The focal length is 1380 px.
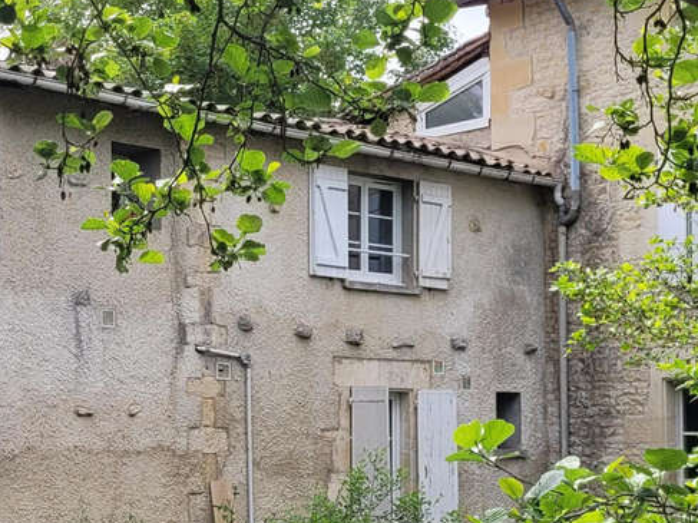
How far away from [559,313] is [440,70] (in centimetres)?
295

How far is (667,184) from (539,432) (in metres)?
10.6

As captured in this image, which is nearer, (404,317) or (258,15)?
(258,15)

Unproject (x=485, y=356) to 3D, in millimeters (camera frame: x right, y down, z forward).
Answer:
(1251, 878, 12819)

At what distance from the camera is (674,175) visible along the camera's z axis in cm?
273

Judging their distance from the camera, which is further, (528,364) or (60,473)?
(528,364)

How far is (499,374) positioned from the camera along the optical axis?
42.4 ft

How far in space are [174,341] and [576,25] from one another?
5450mm

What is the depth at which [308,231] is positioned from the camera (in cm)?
1157

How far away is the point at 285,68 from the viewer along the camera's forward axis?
3.09 meters

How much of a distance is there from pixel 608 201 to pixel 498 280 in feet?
4.08

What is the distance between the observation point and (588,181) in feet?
43.8

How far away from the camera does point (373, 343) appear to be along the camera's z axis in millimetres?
11907

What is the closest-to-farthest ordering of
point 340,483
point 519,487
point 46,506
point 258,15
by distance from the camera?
point 519,487 → point 258,15 → point 46,506 → point 340,483

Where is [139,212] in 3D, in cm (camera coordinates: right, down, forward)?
(-50, -12, 330)

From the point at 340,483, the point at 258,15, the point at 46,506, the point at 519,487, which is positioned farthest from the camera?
the point at 340,483

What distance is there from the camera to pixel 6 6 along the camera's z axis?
2.89 m

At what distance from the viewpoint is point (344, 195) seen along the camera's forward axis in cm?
1181

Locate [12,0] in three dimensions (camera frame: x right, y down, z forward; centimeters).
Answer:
(-72, -56, 297)

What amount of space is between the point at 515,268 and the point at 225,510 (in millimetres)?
4077

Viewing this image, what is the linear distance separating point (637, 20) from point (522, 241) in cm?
229

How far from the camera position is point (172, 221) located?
10.7 m

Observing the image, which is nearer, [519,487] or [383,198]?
[519,487]
